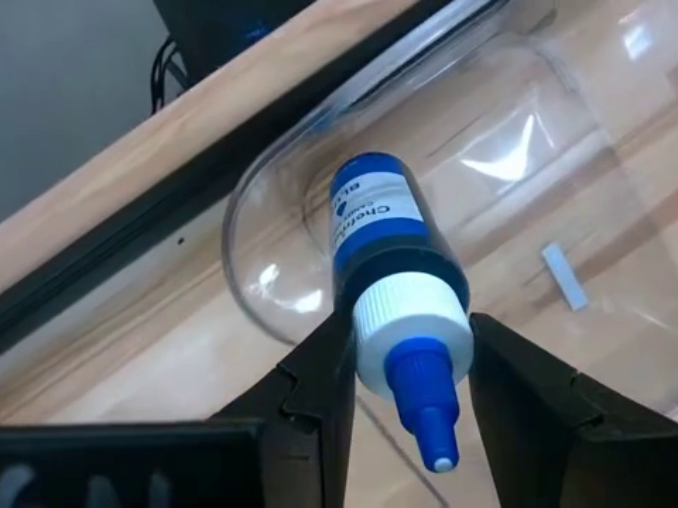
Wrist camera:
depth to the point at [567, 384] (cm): 6.8
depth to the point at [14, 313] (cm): 22.8
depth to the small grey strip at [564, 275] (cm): 23.1
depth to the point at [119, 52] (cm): 94.1
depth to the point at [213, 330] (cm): 23.5
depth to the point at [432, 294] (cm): 9.8
